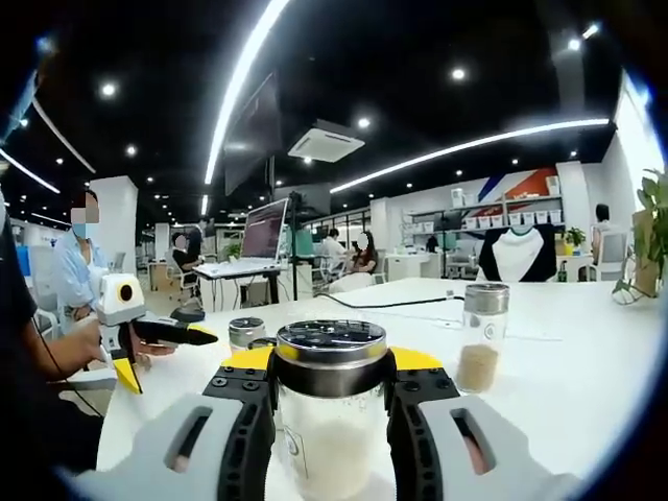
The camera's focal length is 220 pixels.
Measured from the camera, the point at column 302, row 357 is 0.08m away.
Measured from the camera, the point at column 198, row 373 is 0.21m away.
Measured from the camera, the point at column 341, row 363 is 0.08m away.
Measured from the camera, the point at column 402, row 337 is 0.39m away.
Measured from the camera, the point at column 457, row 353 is 0.30m away.
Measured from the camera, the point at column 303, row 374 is 0.08m away.
